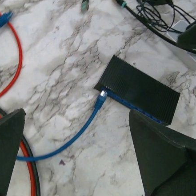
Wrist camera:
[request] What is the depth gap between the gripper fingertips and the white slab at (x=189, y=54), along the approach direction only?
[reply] ~206 millimetres
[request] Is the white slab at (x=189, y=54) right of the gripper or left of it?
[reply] Right
